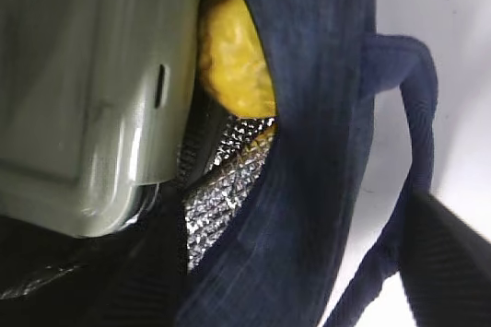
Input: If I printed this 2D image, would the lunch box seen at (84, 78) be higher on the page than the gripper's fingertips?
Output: yes
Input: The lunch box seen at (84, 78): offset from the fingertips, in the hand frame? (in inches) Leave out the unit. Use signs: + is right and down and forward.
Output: [-3.3, -0.5, 3.2]
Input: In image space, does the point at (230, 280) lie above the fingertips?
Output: no
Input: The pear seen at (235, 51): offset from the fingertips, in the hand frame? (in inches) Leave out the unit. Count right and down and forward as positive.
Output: [-0.9, -0.7, 4.1]
